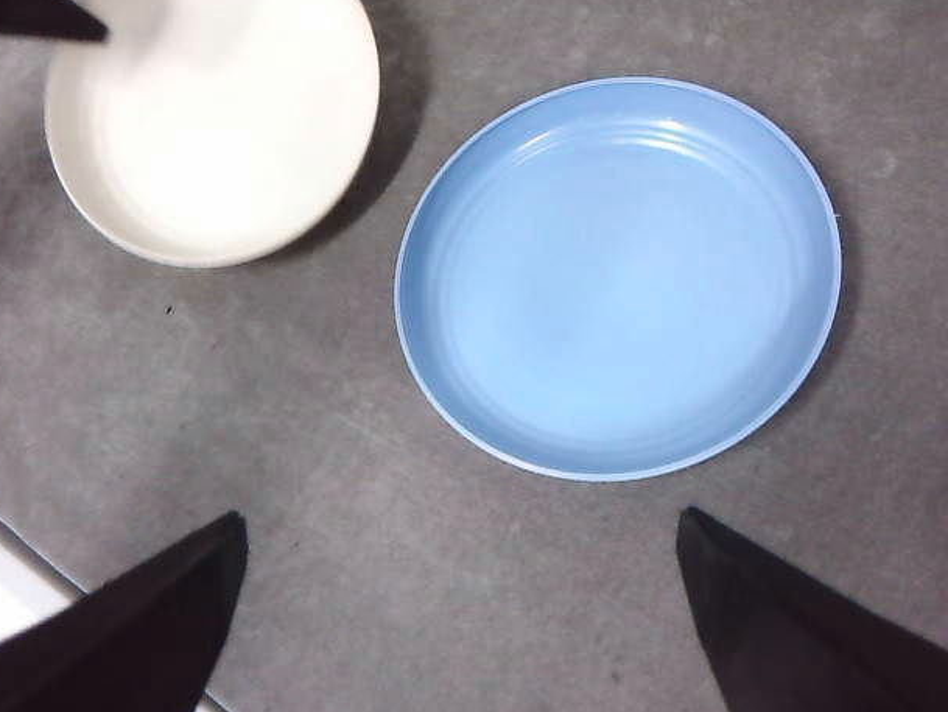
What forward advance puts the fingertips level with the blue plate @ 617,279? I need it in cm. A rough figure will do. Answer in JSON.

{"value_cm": 23}

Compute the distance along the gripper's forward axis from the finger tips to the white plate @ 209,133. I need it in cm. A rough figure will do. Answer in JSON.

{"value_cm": 34}

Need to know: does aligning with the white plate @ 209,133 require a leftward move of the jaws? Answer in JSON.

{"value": true}

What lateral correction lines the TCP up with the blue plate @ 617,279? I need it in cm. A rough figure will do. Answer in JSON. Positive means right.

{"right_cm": 7}

